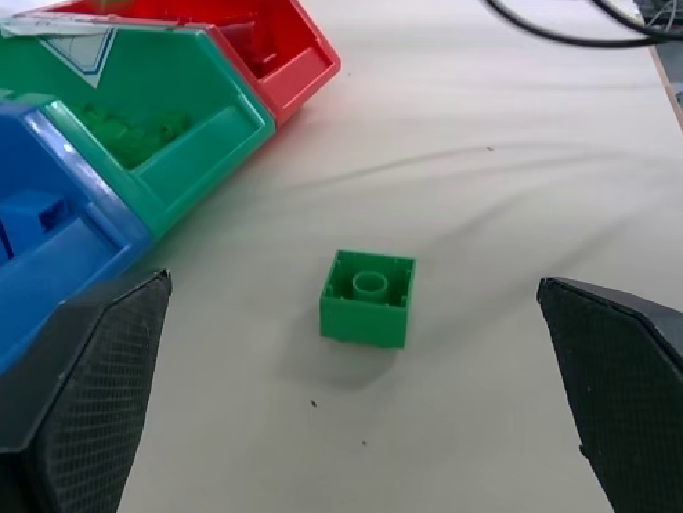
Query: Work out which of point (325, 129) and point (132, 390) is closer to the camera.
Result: point (132, 390)
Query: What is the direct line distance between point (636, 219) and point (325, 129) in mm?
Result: 189 millimetres
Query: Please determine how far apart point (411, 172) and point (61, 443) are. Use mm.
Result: 267 millimetres
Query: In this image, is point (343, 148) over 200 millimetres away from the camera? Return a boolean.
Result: true
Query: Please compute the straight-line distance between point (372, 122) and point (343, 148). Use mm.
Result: 44 millimetres
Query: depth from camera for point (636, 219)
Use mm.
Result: 268 millimetres
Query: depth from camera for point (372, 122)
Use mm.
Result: 366 millimetres
